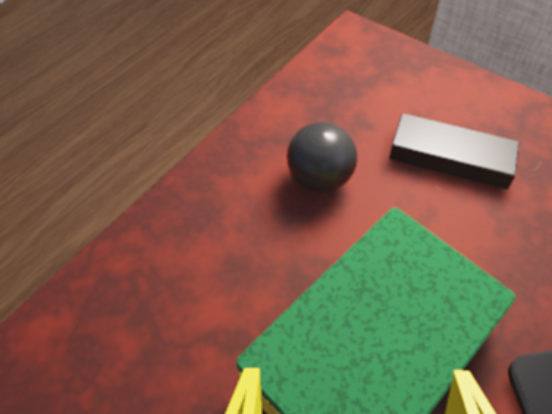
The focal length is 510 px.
What's the range from the camera to the ball at pixel 322,157? A rough figure will do.
286 millimeters from the camera.
Report the depth difference of point 0,244 with respect to the sponge at pixel 375,344. A rough figure will do.
Something like 976 millimeters.
Tell which is farther away: the block at pixel 455,151 or point 47,41.
Point 47,41.
I want the one farther from the camera, point 353,300 or point 546,128.
Point 546,128 is the more distant one.
how far away is point 260,320 from the camera in this shot
A rough figure will do.
About 274 millimeters.
